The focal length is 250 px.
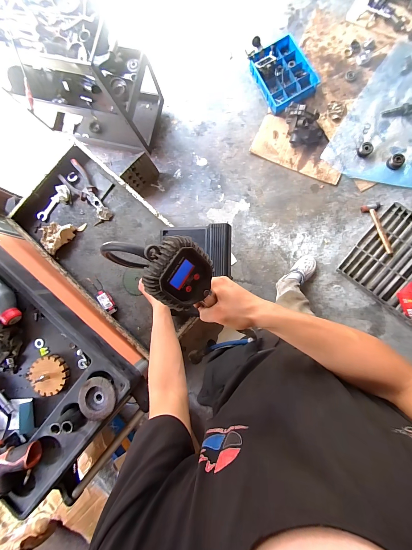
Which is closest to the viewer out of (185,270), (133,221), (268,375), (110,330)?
(185,270)

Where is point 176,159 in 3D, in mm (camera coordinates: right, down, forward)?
(-169, -649, 1387)

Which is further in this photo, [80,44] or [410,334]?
[410,334]

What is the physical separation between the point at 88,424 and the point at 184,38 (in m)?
1.77

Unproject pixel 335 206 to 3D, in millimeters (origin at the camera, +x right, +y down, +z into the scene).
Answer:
(686, -364, 1303)

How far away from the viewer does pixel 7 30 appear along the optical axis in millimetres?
812

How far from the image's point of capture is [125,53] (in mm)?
1035

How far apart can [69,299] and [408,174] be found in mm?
1591

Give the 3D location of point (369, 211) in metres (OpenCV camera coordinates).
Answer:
(0.847, -0.327, 1.273)

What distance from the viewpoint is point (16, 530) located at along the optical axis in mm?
1031

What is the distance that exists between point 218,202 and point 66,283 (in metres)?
0.94

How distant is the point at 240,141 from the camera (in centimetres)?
136.0

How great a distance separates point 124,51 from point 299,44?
0.92 metres

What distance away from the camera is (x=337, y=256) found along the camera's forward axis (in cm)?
129.5

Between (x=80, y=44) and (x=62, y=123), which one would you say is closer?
(x=80, y=44)

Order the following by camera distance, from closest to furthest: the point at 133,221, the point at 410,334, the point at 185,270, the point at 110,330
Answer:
the point at 185,270
the point at 110,330
the point at 133,221
the point at 410,334

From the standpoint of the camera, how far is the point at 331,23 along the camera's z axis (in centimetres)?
126.4

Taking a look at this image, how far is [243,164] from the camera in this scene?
1.37 m

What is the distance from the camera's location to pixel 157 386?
458mm

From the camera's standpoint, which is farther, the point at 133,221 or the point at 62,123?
the point at 62,123

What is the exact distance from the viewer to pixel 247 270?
1348 millimetres

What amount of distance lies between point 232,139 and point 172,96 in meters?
0.41

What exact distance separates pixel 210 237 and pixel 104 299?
14.20 inches
